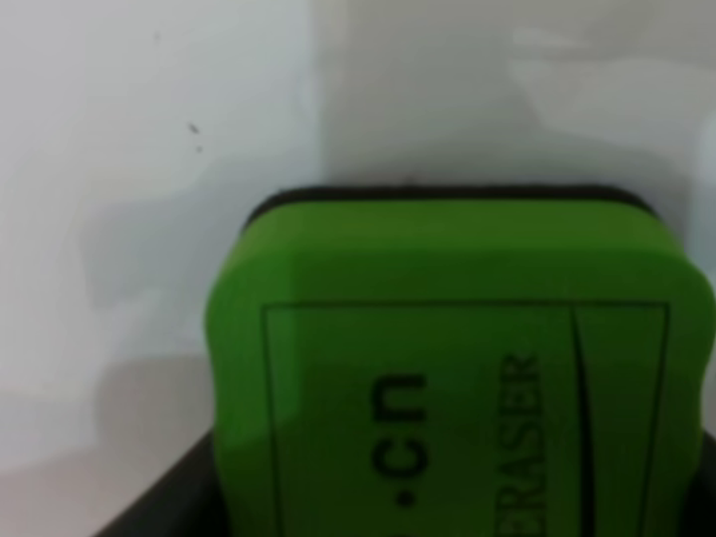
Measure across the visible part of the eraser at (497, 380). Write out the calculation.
Physical size ≈ 5.5 cm
Edges: (214, 380), (701, 380)
Size in the image = 701 - 214 = 487 px
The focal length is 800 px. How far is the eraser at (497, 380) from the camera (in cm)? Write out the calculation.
Depth = focal length * physical size / size in the image = 800 * 5.5 / 487 = 9.0 cm
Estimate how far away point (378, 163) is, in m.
0.102
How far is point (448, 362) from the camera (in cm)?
9.0
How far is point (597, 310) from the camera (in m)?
0.088
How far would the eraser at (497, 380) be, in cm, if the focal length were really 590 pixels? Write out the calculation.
Depth = focal length * physical size / size in the image = 590 * 5.5 / 487 = 6.7 cm
